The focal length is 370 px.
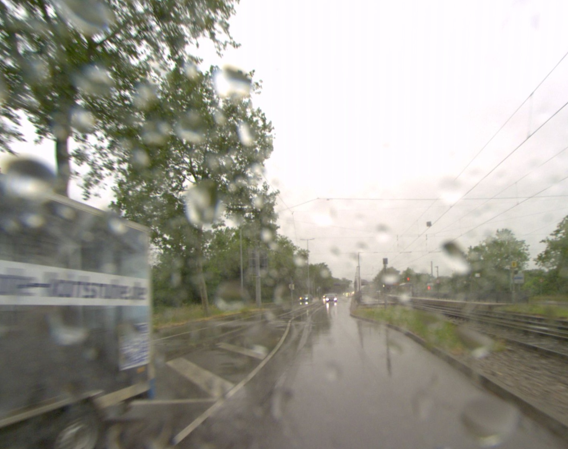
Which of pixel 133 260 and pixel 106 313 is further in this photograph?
pixel 133 260

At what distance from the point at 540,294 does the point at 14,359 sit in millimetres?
58641

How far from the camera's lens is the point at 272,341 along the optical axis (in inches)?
518

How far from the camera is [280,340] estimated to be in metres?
13.3

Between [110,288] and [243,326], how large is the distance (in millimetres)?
15520

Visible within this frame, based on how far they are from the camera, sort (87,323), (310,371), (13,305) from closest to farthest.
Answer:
1. (13,305)
2. (87,323)
3. (310,371)

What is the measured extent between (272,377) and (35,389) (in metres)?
4.70

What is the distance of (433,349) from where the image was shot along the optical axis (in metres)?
8.41

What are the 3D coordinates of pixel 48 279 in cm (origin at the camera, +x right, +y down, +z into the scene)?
(-212, 55, 370)

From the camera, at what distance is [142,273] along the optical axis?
199 inches

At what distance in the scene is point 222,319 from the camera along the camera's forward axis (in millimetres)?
24726

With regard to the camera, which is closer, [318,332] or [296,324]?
[318,332]

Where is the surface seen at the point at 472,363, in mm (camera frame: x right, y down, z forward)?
(3795, 2738, 6524)

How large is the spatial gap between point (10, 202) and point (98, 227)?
100 cm

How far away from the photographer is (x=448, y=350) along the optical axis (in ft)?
25.1

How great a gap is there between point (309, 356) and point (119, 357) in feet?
19.7

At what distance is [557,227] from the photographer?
42.5 metres

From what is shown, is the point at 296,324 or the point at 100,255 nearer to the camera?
the point at 100,255

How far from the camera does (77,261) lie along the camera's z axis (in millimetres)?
4082

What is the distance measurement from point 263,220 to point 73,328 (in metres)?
21.6

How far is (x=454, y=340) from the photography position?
870 centimetres

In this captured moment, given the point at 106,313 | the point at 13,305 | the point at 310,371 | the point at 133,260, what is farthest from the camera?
the point at 310,371

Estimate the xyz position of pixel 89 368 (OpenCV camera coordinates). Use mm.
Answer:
(-1994, 1519, 3926)
